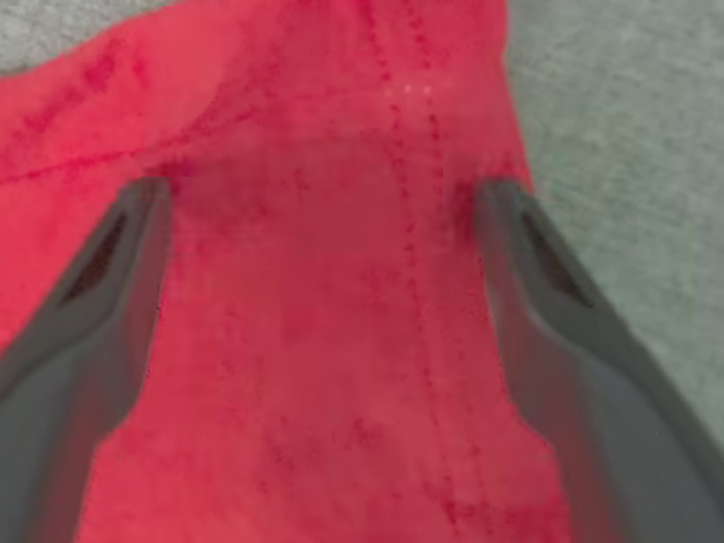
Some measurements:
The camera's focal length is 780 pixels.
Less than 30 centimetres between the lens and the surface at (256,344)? yep
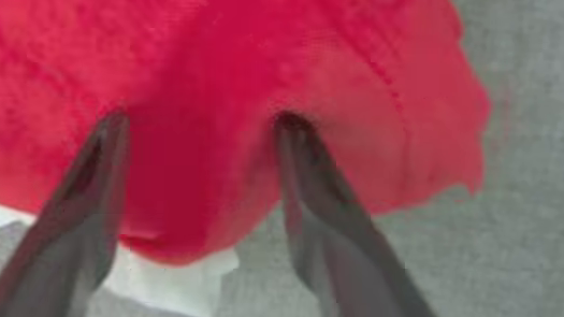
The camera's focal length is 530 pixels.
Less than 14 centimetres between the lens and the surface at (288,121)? yep
